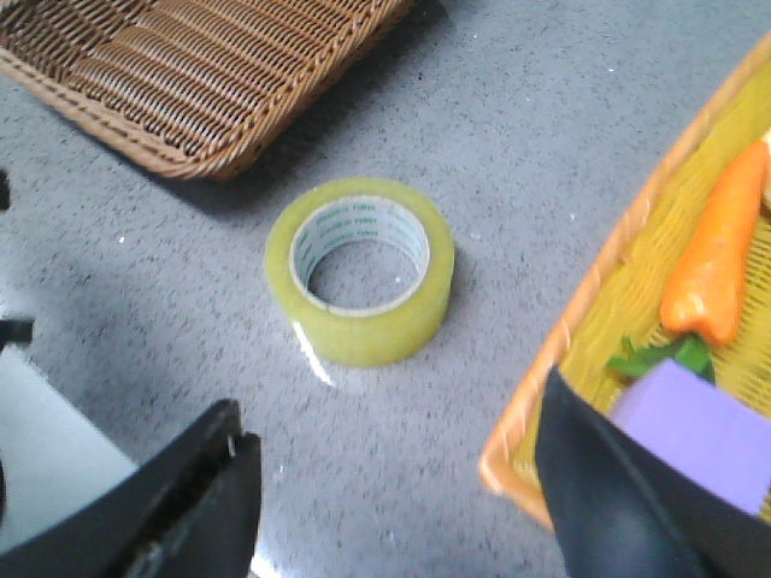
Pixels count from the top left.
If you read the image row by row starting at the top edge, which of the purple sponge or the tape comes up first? The tape.
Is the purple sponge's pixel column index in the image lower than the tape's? No.
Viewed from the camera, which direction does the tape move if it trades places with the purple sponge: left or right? Right.
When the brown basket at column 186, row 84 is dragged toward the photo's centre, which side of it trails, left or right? Left.
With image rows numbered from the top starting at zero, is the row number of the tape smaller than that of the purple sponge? Yes.
